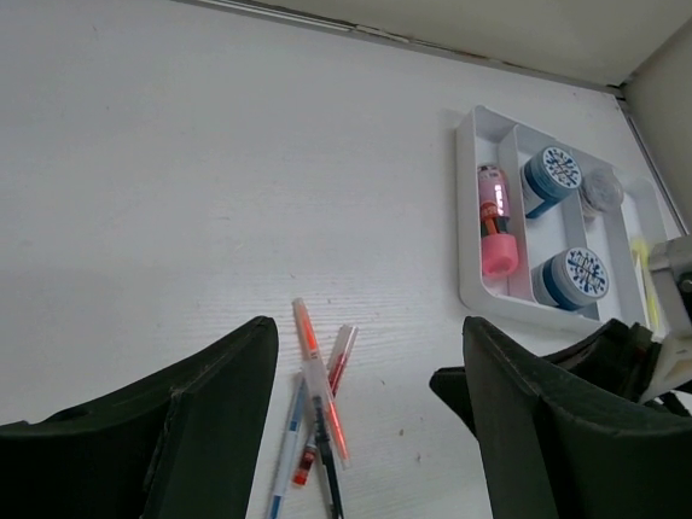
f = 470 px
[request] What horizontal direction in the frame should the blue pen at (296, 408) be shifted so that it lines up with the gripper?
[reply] right
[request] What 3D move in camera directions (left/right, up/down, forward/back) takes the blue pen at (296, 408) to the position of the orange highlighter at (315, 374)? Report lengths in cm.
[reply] 1.5 centimeters right, 2.7 centimeters up, 0.2 centimeters forward
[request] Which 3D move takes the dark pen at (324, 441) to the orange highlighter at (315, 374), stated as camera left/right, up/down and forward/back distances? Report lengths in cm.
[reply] 0.8 centimeters left, 5.0 centimeters up, 1.1 centimeters forward
